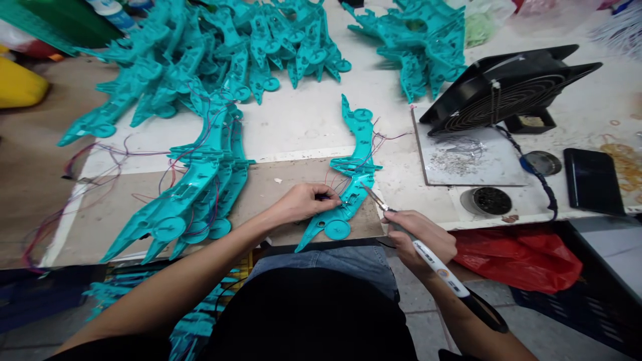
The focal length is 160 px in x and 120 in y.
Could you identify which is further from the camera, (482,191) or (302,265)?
(302,265)

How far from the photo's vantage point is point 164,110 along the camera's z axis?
1.231 ft

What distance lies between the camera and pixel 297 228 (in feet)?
0.951

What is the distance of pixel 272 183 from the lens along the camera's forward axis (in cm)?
32.0

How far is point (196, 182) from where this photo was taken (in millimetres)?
260

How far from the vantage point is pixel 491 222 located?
0.955 feet

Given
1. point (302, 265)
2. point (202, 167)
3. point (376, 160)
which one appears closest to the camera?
point (202, 167)

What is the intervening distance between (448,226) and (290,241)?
0.923 ft

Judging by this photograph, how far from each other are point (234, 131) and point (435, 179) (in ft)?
1.399

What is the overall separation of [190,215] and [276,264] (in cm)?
23.9

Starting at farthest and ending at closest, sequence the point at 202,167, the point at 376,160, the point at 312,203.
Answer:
the point at 376,160 > the point at 202,167 > the point at 312,203

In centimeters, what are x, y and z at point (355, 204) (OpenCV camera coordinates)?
(5.5, 5.7, 29.2)

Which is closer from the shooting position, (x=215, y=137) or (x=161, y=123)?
(x=215, y=137)

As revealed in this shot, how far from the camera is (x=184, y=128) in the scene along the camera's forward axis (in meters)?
0.380

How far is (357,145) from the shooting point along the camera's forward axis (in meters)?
0.330

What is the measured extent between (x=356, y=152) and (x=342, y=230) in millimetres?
196

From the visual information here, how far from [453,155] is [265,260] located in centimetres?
51.8

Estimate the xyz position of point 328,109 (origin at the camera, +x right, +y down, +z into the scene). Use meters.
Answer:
(0.009, -0.225, 0.384)

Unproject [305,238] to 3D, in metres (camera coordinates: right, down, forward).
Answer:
(-0.032, 0.124, 0.265)

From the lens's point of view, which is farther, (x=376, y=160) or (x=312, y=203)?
(x=376, y=160)

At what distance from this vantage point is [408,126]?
360 millimetres

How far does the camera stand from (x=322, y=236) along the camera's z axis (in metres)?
0.284

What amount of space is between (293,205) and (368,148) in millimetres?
215
